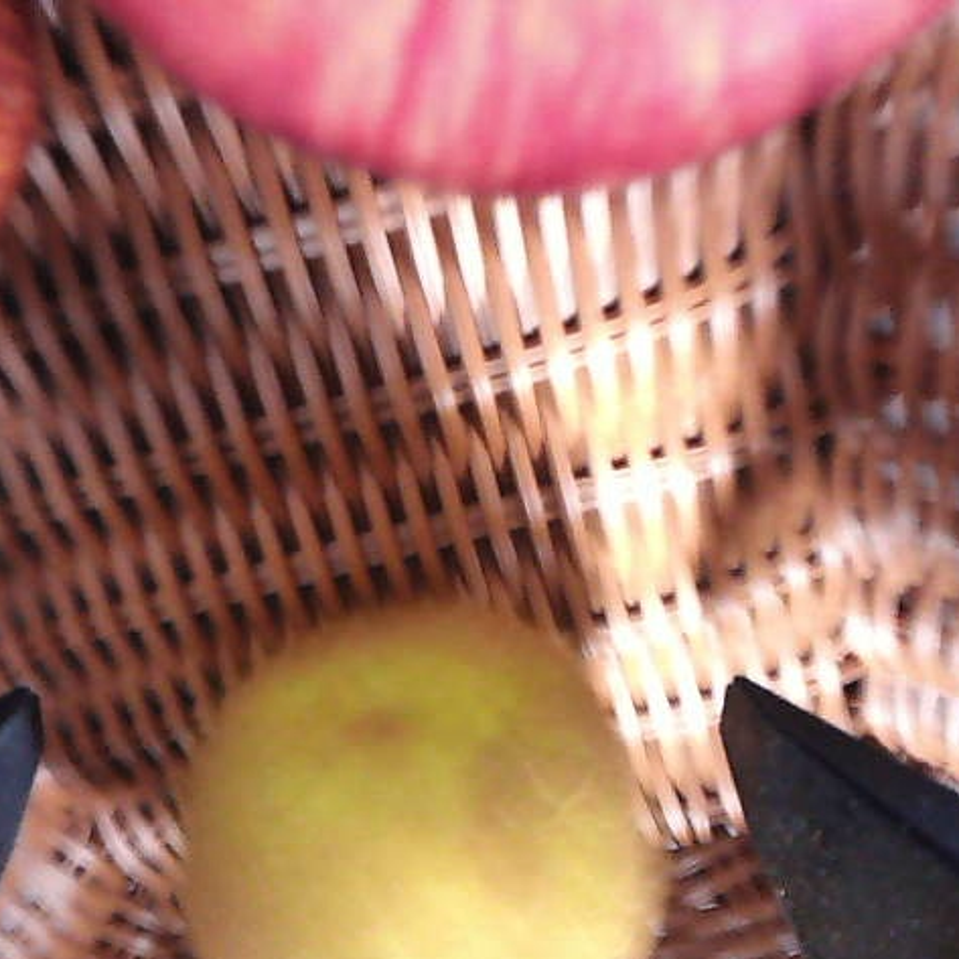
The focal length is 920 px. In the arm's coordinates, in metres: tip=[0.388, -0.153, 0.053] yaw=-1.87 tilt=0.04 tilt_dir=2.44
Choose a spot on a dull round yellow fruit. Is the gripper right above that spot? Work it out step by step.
Dull round yellow fruit: at (422, 814)
Going straight down, the gripper lands at: (393, 708)
Error right in the image ≈ 0.004 m
Error up in the image ≈ 0.008 m, ignoring height (the point only appears below the landing spot because of the viewpoint)
Image right, in the arm's axes = (cos(yaw), sin(yaw)) = (cos(-1.87), sin(-1.87)) = (-0.295, -0.956)
Image up, in the arm's axes = (-sin(yaw), cos(yaw)) = (0.956, -0.295)
Move = error right * image right + error up * image up = 0.004 * (-0.295, -0.956) + 0.008 * (0.956, -0.295) = (0.006, -0.006) m
New position = tip + move = (0.388, -0.153) + (0.006, -0.006) = (0.394, -0.159) m
Length of the move = sqrt(0.006^2 + (-0.006)^2) = 0.008 m
Lined up (within 0.02 m)? 0.008 < 0.02, so yes
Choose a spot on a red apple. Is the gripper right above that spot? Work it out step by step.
Red apple: at (534, 69)
Going straight down, the gripper lands at: (393, 708)
Error right in the image ≈ 0.009 m
Error up in the image ≈ 0.077 m
Image right, in the arm's axes = (cos(yaw), sin(yaw)) = (cos(-1.87), sin(-1.87)) = (-0.295, -0.956)
Image up, in the arm's axes = (-sin(yaw), cos(yaw)) = (0.956, -0.295)
Move = error right * image right + error up * image up = 0.009 * (-0.295, -0.956) + 0.077 * (0.956, -0.295) = (0.071, -0.031) m
New position = tip + move = (0.388, -0.153) + (0.071, -0.031) = (0.459, -0.184) m
Length of the move = sqrt(0.071^2 + (-0.031)^2) = 0.077 m
Lined up (within 0.02 m)? 0.077 >= 0.02, so no
